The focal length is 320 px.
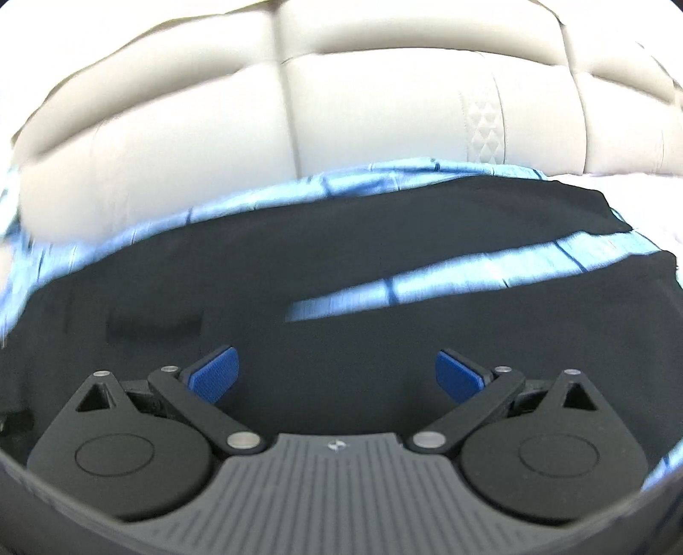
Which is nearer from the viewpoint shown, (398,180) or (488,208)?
(488,208)

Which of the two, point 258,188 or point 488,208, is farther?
point 258,188

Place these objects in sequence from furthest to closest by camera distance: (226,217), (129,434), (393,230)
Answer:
(226,217) > (393,230) > (129,434)

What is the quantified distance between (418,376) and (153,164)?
486mm

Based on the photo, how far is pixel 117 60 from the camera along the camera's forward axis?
0.353 metres

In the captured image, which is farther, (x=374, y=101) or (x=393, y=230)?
(x=374, y=101)

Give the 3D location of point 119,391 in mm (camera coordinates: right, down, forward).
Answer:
(-60, 31, 67)

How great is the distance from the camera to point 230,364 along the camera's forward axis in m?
0.124

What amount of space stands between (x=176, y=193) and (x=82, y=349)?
293 millimetres

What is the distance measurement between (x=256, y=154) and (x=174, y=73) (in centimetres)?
21.6

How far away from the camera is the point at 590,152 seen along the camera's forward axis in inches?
19.51

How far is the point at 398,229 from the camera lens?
35.4 cm

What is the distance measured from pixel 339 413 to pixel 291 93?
457 mm

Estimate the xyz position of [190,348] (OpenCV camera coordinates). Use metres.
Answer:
(-0.124, 0.058, 0.235)

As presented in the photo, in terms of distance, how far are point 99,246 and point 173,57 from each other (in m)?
0.354

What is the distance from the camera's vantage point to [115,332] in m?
0.247

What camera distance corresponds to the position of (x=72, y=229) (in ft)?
1.407

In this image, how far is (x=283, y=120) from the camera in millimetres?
454

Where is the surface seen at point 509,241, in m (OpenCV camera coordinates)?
(0.184, -0.040, 0.316)

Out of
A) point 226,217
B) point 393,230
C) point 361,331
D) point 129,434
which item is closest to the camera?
point 129,434

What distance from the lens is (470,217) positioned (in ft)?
1.176

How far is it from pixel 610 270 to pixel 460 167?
0.282 metres

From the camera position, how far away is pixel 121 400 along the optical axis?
0.063 metres
